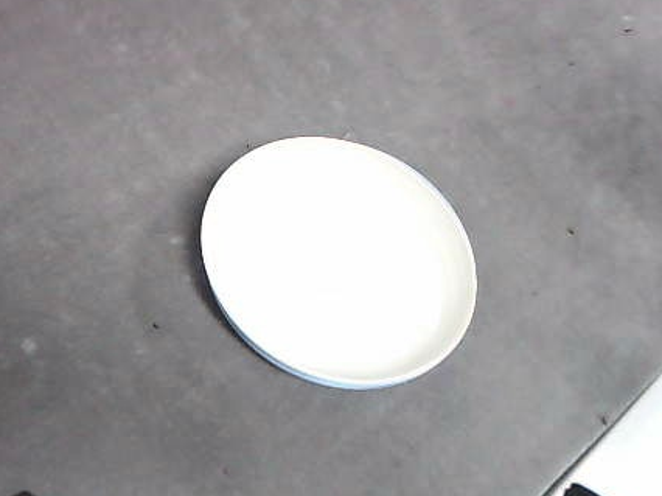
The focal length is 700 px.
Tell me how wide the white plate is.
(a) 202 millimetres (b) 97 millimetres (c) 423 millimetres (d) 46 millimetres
a
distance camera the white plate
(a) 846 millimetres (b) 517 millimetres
b
